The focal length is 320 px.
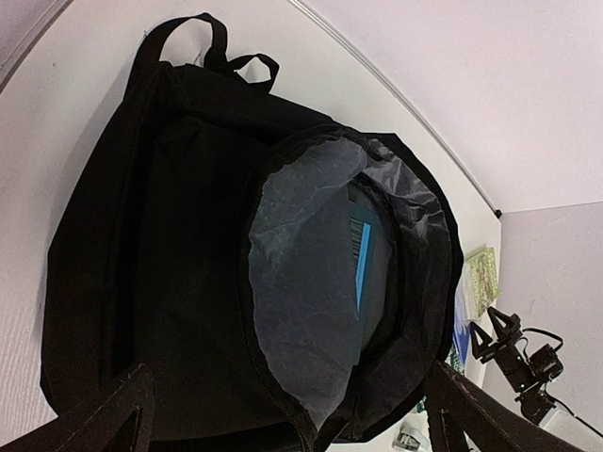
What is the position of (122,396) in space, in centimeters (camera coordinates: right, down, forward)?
(-4.5, 4.7, 6.8)

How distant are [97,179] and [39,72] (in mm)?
154

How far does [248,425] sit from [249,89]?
0.284 meters

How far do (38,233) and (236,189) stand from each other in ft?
0.553

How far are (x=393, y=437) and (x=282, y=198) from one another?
0.491m

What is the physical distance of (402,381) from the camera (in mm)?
338

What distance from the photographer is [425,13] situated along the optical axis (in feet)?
1.295

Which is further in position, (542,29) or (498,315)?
(498,315)

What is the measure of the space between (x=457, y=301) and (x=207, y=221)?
0.541 metres

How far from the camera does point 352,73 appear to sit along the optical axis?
463 mm

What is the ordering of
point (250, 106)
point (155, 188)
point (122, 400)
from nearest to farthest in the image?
point (122, 400) < point (155, 188) < point (250, 106)

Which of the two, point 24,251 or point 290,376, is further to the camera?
point 24,251

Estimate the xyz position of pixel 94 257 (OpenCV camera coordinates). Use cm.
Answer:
(-11.7, 2.2, 16.3)

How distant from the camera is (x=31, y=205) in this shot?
0.199 metres

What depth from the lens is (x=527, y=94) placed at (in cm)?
45.8

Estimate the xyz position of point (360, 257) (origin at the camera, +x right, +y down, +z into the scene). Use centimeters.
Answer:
(7.3, 4.1, 34.4)

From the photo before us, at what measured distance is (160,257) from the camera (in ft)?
0.600

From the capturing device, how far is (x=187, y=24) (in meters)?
0.297

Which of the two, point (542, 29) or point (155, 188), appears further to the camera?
point (542, 29)

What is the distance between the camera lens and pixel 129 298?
0.173 metres

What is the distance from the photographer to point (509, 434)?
0.156ft

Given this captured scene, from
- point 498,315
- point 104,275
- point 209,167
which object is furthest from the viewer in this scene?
point 498,315

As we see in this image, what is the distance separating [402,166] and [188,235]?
0.271 meters
